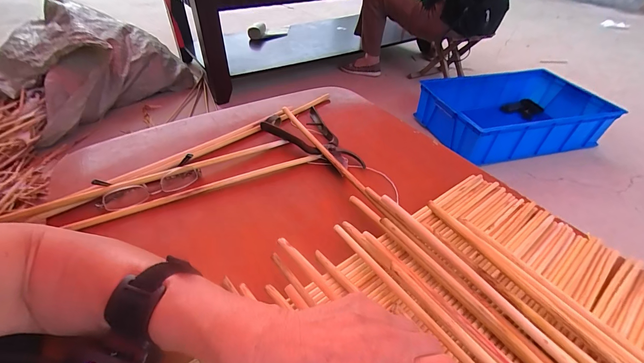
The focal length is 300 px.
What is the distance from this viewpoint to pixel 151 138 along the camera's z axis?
1.673 feet

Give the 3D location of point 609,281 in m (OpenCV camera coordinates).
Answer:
(0.322, 0.112, 0.340)

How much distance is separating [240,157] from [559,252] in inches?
17.92

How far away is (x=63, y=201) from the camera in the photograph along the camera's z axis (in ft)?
1.235

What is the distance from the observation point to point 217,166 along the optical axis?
465 millimetres

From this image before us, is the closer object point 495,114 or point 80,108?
point 80,108

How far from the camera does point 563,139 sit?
1.188 m

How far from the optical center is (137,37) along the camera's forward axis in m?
1.279

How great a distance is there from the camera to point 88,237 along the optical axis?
0.874 ft

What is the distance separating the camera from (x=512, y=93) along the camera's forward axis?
1.543 metres

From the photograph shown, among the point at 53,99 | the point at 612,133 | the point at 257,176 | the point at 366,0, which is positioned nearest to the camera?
the point at 257,176

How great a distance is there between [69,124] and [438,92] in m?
1.550

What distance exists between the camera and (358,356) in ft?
0.634

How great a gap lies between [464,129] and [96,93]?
1.378 m

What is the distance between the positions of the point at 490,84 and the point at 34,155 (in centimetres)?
190.8

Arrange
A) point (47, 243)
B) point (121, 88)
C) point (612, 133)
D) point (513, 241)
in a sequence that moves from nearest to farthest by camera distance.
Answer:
point (47, 243) < point (513, 241) < point (121, 88) < point (612, 133)

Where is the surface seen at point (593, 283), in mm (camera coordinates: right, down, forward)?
(301, 113, 337)

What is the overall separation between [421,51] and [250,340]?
7.434ft

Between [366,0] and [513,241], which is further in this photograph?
[366,0]

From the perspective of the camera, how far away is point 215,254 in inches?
14.86

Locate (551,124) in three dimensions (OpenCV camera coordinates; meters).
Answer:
(0.840, -0.208, 1.111)

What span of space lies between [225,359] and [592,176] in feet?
4.700
